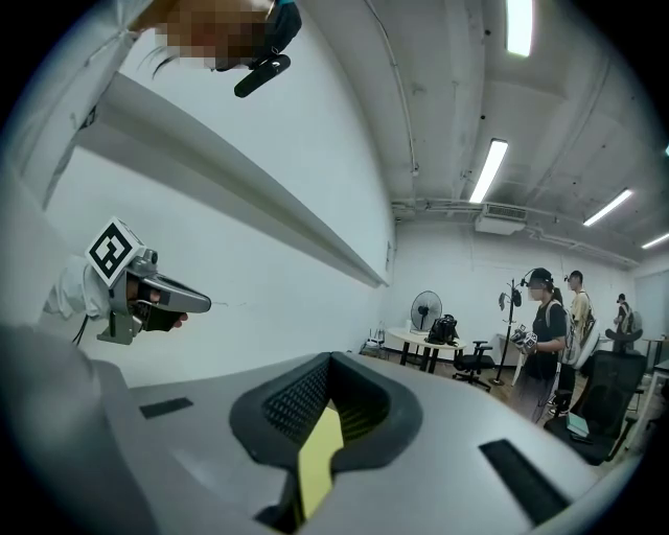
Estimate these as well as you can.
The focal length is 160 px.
<question>If you measured from the camera, how much farther would the surface at [404, 152] be than the surface at [303, 279] (feet)? Roughly is fine. Spell it out.</question>
<answer>Two feet</answer>
<question>Along the viewing direction, how far away is the surface at [365, 168] (feet)? Roughly is fine. Spell it out.</question>
<answer>Five feet</answer>
<question>Along the viewing direction, how far away is the surface at [330, 273] (feet)? Roughly is fine. Spell it out.</question>
<answer>Four feet</answer>
<question>Tell me the distance from the viewpoint to the surface at [339, 330]. Measure in feet. Roughly is fine. Spell it out.</question>
<answer>Five feet</answer>
<question>Estimate how far from the lens the surface at [243, 349] is. Measure in feet. Roughly is fine. Spell it out.</question>
<answer>Two feet</answer>
<question>In this image, is the surface at [388, 300] over 6.3 feet away from the camera? Return a boolean.</question>
<answer>True</answer>
